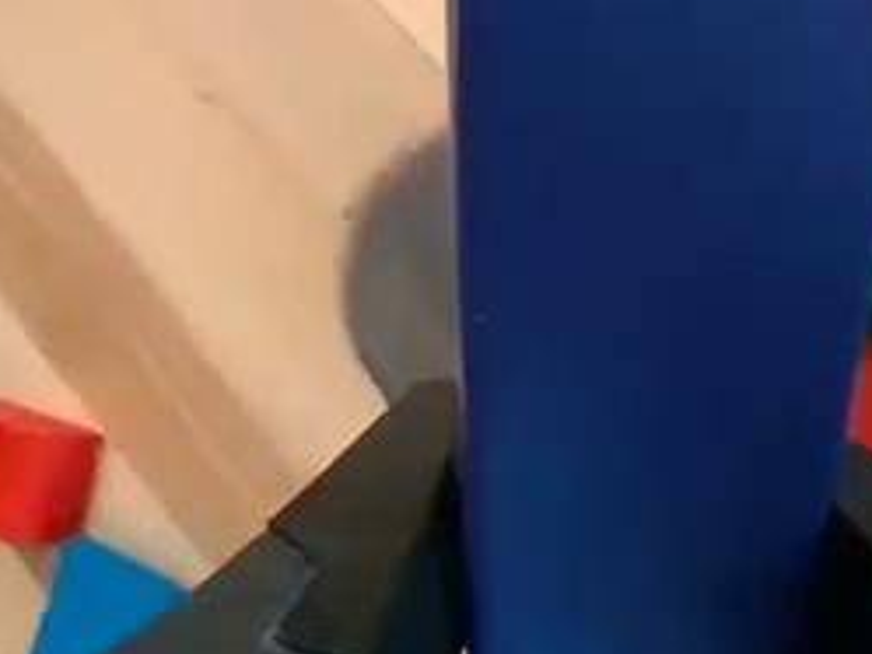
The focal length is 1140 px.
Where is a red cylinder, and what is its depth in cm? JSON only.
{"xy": [33, 456], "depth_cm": 29.0}
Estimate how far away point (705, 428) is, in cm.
7.4
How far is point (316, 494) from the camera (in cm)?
8.1
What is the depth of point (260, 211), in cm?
29.3
